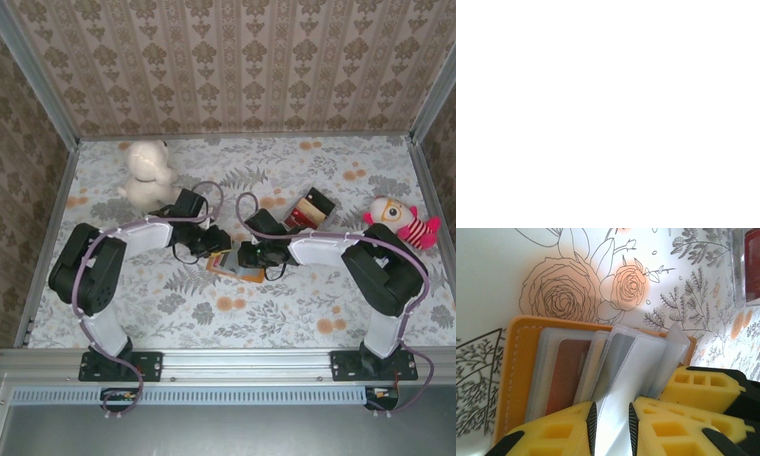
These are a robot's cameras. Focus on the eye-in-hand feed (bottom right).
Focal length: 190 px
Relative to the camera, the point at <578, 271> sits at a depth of 8.5 cm.
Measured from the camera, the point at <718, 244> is 15.7 cm away.
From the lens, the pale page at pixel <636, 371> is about 10.7 cm away.
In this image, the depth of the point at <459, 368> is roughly 6.7 cm.
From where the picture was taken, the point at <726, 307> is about 21.1 cm away.
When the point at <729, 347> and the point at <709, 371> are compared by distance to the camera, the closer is the point at <709, 371>.
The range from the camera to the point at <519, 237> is 6.7 cm.
